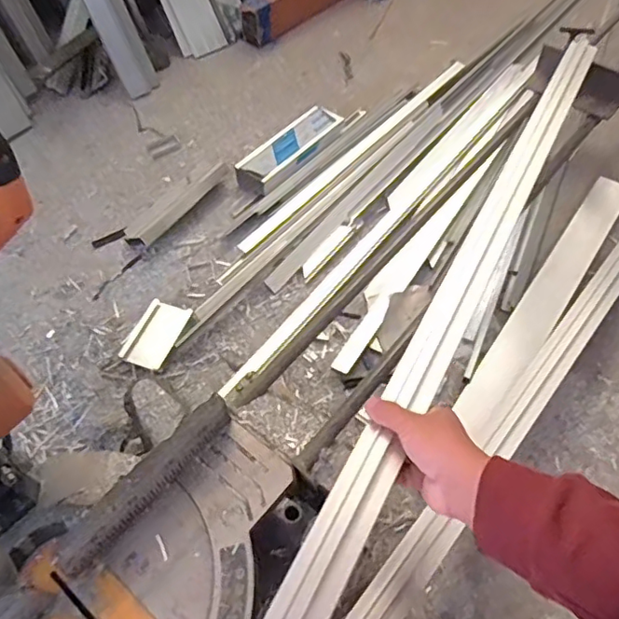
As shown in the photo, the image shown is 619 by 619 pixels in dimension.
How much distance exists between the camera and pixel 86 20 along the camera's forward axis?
1.268 m

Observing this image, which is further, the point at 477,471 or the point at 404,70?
the point at 404,70

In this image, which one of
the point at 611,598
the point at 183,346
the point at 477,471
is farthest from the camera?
the point at 183,346

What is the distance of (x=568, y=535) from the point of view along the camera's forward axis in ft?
1.239

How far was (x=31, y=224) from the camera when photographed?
105.3 centimetres

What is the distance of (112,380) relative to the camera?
84.5cm

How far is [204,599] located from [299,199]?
0.689 m

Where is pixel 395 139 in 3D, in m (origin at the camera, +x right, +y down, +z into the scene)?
(0.168, -0.332, 1.109)

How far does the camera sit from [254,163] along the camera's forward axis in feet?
3.451

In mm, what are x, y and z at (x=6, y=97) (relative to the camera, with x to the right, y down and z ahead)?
(-621, -434, 1163)

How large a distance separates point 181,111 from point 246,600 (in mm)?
992

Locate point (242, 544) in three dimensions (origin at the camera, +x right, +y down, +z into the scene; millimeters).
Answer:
(-70, 248, 599)

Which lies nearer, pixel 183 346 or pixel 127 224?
pixel 183 346

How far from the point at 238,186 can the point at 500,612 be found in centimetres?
79.9

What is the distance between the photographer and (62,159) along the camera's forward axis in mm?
1165

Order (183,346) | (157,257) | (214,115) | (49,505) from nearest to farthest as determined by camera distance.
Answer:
(49,505) < (183,346) < (157,257) < (214,115)

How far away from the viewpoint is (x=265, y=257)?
3.199 ft

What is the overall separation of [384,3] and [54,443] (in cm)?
129.6

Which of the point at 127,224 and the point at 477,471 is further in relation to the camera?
the point at 127,224

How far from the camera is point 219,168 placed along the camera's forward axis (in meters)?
1.071

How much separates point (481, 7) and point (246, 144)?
0.750m

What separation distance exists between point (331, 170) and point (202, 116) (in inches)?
12.98

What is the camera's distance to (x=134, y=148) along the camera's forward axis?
3.805 feet
